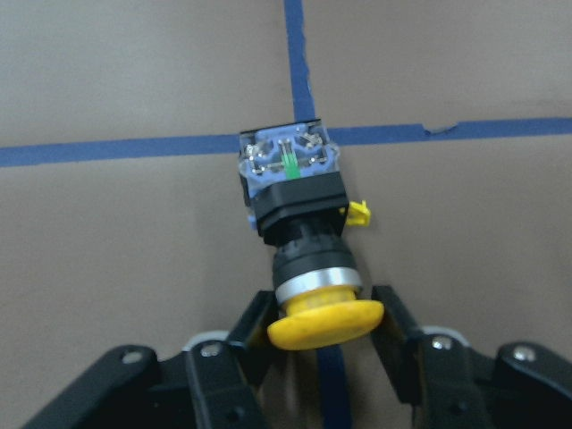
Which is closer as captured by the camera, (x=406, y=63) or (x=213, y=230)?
(x=213, y=230)

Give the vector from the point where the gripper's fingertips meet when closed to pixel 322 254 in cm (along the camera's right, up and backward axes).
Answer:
(-0.2, 2.5, 2.6)

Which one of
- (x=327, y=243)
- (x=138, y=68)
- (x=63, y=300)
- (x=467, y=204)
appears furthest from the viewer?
(x=138, y=68)

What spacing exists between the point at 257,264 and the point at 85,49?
14.5 cm

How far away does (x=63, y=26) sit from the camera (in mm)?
218

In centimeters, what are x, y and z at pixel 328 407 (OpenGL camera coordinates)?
(1.2, -6.8, -14.6)

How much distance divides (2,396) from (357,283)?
13.0 centimetres

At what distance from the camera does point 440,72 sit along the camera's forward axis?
210mm

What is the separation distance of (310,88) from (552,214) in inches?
4.84

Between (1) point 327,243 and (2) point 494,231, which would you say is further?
(2) point 494,231

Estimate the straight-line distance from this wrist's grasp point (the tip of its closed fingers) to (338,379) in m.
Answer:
0.02

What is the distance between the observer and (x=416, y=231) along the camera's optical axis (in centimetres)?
17.4

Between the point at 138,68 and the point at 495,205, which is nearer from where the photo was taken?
the point at 495,205

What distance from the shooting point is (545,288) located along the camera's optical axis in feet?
0.54

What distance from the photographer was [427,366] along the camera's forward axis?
10.0 cm

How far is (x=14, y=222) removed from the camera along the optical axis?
17.2cm

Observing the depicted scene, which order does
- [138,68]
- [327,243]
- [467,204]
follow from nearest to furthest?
[327,243]
[467,204]
[138,68]

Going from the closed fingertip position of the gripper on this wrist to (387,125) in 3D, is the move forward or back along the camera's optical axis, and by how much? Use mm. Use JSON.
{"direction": "forward", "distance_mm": 37}

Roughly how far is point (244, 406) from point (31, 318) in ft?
0.38

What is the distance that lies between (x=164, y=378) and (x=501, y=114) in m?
0.19

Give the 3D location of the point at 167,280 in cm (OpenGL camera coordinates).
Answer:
(-4.9, -2.6, -16.4)

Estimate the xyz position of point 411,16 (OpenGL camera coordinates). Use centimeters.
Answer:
(6.4, 10.7, -22.6)

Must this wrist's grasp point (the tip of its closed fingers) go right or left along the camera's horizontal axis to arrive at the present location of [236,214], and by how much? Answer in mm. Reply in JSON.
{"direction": "left", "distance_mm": 35}

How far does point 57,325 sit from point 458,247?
159mm

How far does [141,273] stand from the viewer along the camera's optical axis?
0.17 meters

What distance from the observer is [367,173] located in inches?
7.29

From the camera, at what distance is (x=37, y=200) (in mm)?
176
